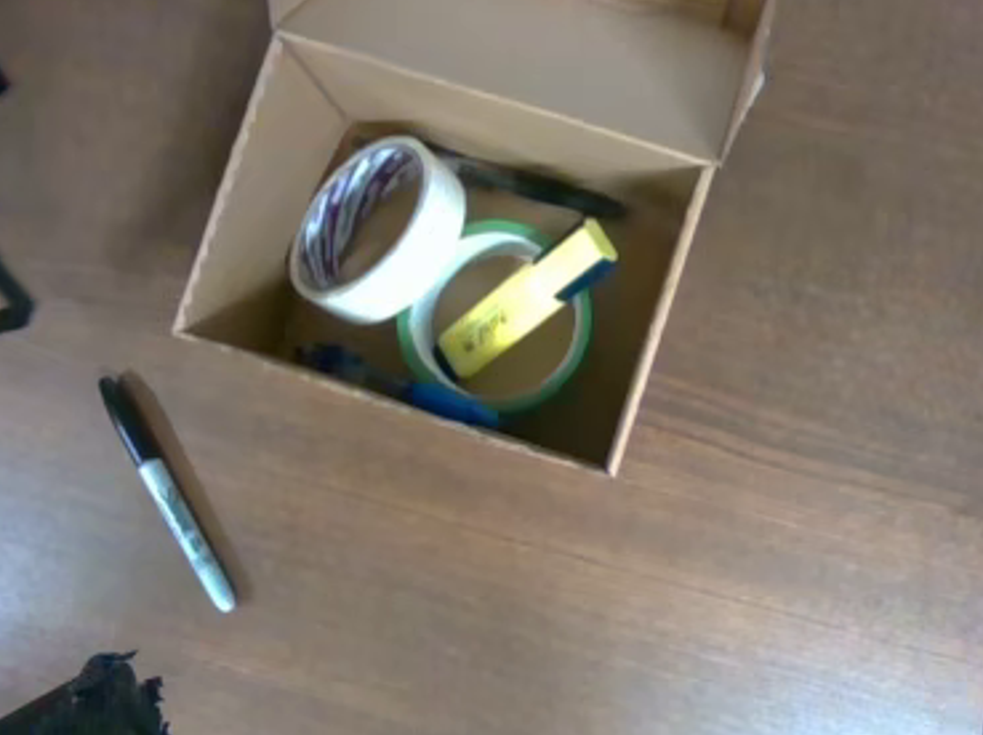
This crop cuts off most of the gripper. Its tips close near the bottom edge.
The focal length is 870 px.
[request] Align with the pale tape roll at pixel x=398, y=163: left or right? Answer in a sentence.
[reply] Relative to the gripper, the pale tape roll at pixel x=398, y=163 is on the left.
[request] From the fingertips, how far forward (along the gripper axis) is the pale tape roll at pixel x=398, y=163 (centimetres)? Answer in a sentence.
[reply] Along the tool axis, the pale tape roll at pixel x=398, y=163 sits beyond the tool tip by 36.8 cm.
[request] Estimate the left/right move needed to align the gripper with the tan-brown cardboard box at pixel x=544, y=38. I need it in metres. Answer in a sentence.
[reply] The lateral move that lines the hand up with the tan-brown cardboard box at pixel x=544, y=38 is 0.017 m to the left.
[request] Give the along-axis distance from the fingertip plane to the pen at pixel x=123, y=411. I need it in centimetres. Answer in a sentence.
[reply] Only counting the approach direction, the pen at pixel x=123, y=411 is forward of the fingertip plane by 33.0 cm.
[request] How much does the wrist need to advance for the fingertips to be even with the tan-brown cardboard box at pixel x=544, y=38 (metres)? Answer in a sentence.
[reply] Moving straight along its axis, the tool tip reaches the level of the tan-brown cardboard box at pixel x=544, y=38 after 0.356 m.
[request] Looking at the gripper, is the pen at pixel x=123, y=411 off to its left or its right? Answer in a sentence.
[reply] Aligning the TCP with the pen at pixel x=123, y=411 requires a shift to the left.
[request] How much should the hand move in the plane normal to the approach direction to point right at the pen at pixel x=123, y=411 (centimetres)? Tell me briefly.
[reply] It's 23.8 cm to the left and 12.4 cm down.
